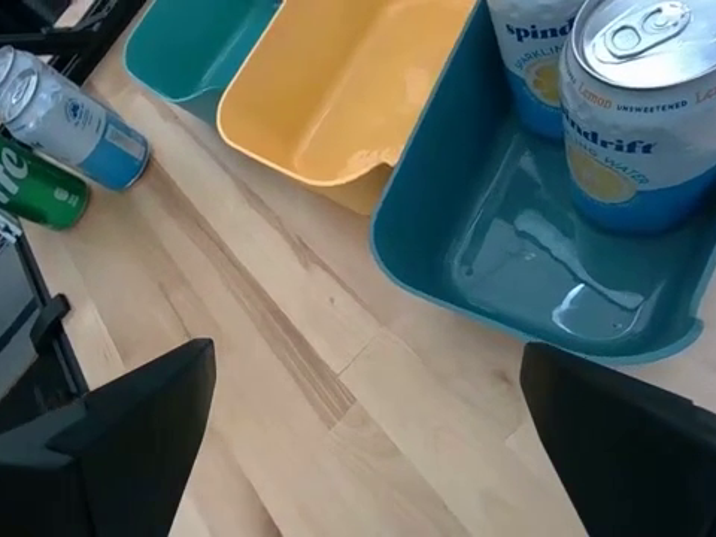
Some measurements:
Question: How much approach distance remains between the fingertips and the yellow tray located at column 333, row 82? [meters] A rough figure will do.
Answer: ~0.32 meters

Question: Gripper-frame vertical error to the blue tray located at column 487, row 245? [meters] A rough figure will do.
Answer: down by 0.03 meters

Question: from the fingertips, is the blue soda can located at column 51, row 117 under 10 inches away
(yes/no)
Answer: no

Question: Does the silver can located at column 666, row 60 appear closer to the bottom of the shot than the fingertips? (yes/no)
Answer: no

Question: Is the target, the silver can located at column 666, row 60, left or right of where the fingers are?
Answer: right

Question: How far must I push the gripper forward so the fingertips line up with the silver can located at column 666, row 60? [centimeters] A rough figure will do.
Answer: ~8 centimeters

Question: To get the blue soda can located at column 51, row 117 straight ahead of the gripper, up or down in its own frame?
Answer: up

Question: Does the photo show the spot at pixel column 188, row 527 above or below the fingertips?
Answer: below

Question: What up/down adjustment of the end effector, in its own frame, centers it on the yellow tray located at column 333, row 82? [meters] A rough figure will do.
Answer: up by 0.06 meters

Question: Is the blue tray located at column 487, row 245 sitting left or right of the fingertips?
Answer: right

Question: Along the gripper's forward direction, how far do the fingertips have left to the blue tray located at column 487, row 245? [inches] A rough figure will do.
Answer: ~7 inches

